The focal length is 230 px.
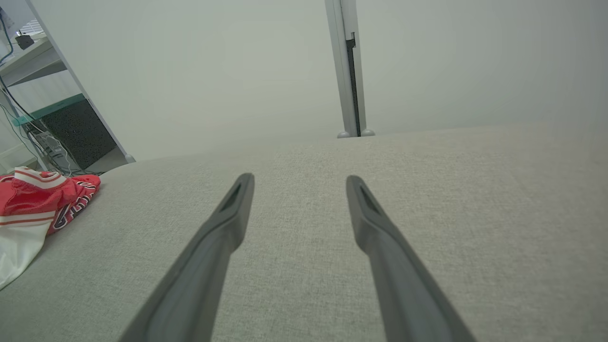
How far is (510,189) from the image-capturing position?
0.222m

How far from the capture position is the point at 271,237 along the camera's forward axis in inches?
9.29

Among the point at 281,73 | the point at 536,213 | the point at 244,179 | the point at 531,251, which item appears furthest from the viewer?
the point at 281,73

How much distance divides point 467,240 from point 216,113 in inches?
30.60

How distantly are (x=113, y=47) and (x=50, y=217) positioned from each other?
26.62 inches

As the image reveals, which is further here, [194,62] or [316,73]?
[194,62]

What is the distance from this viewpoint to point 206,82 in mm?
732

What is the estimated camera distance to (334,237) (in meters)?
0.218

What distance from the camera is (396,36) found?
1.753ft

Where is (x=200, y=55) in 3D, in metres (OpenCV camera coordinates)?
(-0.309, -0.340, 0.688)

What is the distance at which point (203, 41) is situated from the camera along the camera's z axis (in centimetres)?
66.2

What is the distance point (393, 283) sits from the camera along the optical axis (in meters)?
0.064

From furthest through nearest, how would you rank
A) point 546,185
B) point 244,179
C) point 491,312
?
1. point 546,185
2. point 491,312
3. point 244,179

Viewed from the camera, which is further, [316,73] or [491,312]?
[316,73]

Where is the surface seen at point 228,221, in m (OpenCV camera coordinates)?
(-0.026, 0.018, 0.079)

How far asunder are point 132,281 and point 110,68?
891 millimetres

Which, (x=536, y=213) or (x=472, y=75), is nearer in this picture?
(x=536, y=213)

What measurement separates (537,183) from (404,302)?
0.263m

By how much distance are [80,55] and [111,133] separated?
31.6 centimetres

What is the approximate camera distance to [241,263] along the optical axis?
0.712ft

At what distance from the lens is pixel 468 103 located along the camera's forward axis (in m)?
0.566

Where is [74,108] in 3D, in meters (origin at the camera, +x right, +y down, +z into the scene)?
(-1.619, -0.426, 1.576)

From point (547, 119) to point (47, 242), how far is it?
102.4cm
